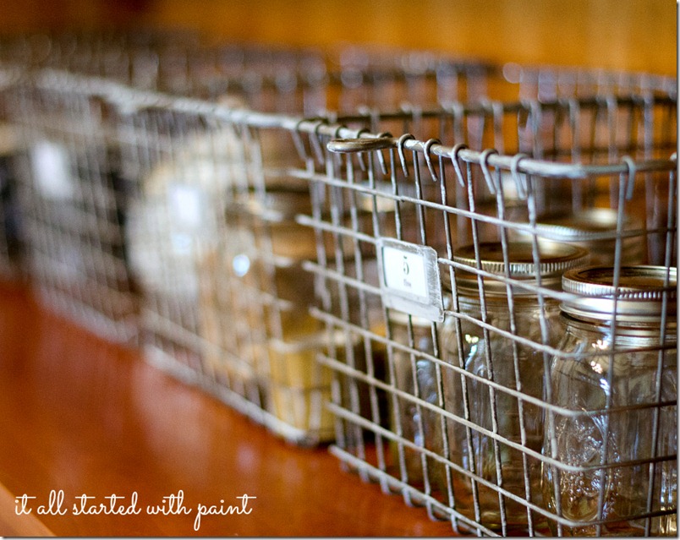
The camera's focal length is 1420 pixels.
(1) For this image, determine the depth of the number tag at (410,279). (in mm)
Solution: Roughly 751 millimeters.
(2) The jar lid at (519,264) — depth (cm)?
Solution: The camera is 71.0 centimeters from the jar lid at (519,264).
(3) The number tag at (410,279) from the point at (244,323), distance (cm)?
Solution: approx 23.8 centimeters
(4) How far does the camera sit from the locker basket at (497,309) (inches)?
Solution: The locker basket at (497,309) sits about 28.9 inches away.
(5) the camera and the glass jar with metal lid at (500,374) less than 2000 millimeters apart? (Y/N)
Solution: Y
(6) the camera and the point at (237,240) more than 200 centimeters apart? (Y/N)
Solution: N
